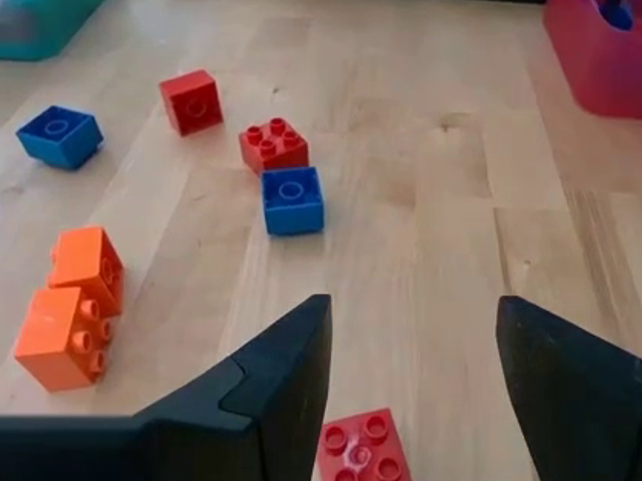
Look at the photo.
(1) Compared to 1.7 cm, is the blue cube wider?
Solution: yep
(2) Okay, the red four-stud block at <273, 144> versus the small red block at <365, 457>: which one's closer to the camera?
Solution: the small red block
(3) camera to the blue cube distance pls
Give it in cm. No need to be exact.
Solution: 27 cm
